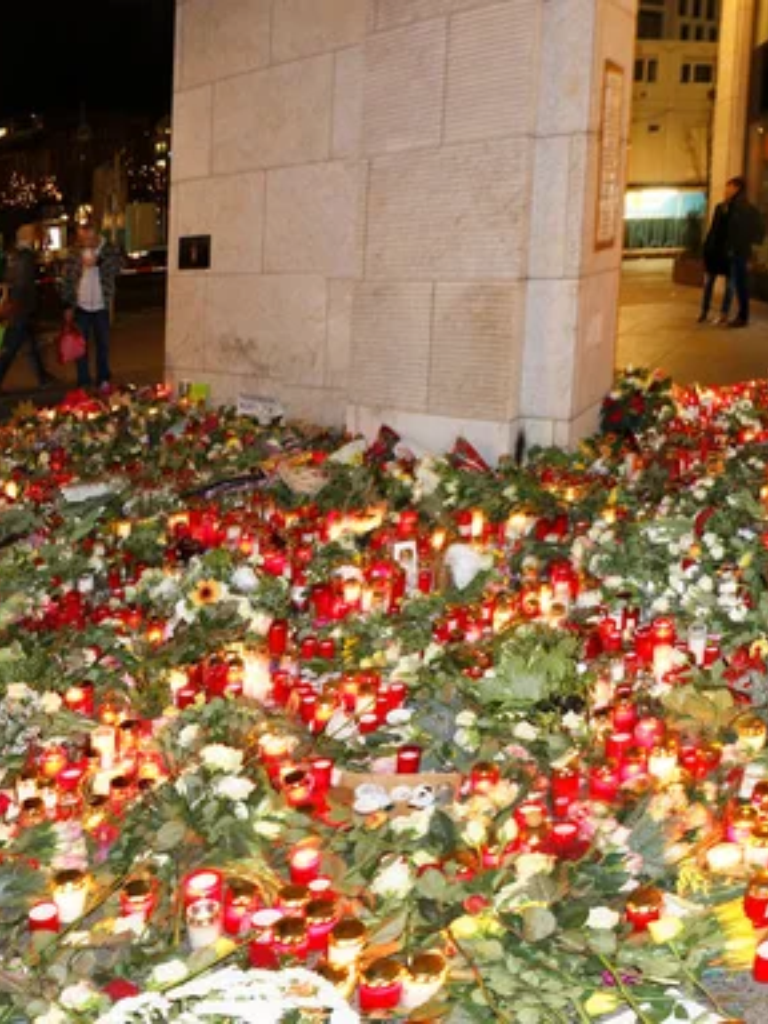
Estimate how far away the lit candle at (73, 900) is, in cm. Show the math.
Opposite edges: (71, 869), (71, 923)
Actual size ≈ 15.2 cm
Size in pixels = 923 - 869 = 54 px
Focal length ≈ 1580 px
Distance = focal length * actual size / size in pixels = 1580 * 15.2 / 54 = 444.7 cm
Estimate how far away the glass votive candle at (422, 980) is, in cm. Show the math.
Opposite edges: (434, 950), (413, 1009)
Actual size ≈ 15.8 cm
Size in pixels = sqrt((434 - 413)^2 + (1009 - 950)^2) = 63 px
Distance = focal length * actual size / size in pixels = 1580 * 15.8 / 63 = 396.3 cm
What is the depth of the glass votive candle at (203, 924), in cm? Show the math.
Opposite edges: (203, 897), (203, 948)
Actual size ≈ 13.9 cm
Size in pixels = 948 - 897 = 51 px
Distance = focal length * actual size / size in pixels = 1580 * 13.9 / 51 = 430.6 cm
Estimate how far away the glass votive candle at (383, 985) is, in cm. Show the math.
Opposite edges: (380, 957), (380, 1012)
Actual size ≈ 13.5 cm
Size in pixels = 1012 - 957 = 55 px
Distance = focal length * actual size / size in pixels = 1580 * 13.5 / 55 = 387.8 cm
